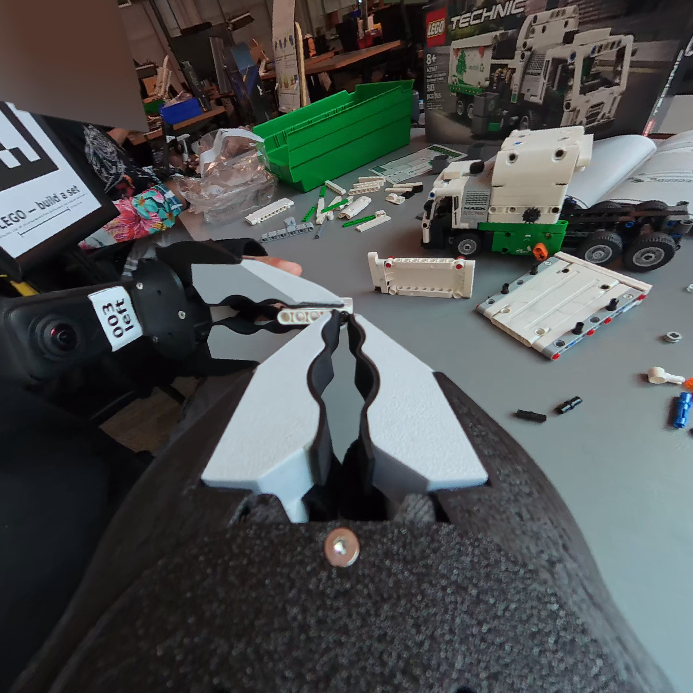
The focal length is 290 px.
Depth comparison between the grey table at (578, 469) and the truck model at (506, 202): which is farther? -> the truck model
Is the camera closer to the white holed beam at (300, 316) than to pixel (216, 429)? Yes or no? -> no
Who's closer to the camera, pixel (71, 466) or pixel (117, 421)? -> pixel (71, 466)
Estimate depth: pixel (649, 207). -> approximately 25.8 centimeters
